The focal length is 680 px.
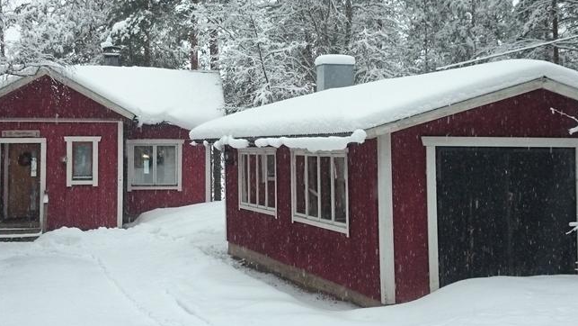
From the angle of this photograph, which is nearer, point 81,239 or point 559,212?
point 559,212

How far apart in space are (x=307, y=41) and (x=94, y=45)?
38.3 ft

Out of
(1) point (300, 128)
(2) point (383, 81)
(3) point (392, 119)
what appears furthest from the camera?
(2) point (383, 81)

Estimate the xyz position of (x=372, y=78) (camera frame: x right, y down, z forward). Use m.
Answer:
(2.62, -2.67, 21.59)

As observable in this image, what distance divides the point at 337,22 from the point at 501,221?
45.2 feet

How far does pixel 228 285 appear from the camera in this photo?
11032 millimetres

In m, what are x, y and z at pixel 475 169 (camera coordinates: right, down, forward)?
(2.65, 0.08, 9.93)

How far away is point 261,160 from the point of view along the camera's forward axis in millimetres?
13264

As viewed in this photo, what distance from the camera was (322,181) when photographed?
428 inches

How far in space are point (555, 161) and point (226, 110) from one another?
13.0 m

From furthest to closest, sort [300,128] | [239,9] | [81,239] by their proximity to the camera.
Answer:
[239,9]
[81,239]
[300,128]

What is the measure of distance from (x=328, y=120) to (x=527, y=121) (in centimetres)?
275

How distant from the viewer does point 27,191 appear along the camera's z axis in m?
19.4

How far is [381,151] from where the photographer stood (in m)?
9.13

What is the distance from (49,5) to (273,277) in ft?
41.5

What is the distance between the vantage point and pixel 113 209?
18.1m

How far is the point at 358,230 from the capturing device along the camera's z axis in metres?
9.74

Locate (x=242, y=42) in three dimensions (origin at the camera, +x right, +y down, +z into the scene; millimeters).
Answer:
(-1554, -3970, 22249)

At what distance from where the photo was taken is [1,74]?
270 inches

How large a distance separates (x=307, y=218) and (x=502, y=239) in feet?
9.93

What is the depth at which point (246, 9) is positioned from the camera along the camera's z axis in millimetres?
22392

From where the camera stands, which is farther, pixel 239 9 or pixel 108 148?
pixel 239 9

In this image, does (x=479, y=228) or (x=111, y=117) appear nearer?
(x=479, y=228)
